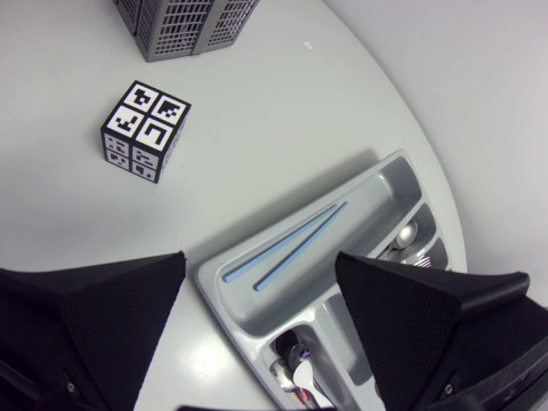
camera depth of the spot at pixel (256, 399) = 22 cm.
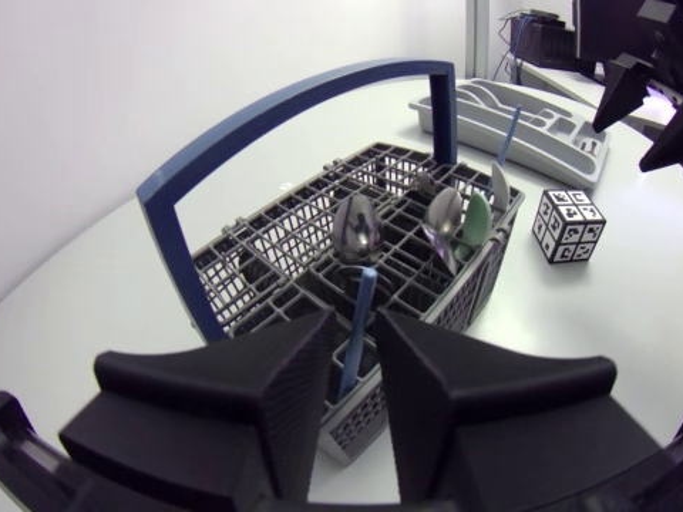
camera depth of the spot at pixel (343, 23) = 69 cm.
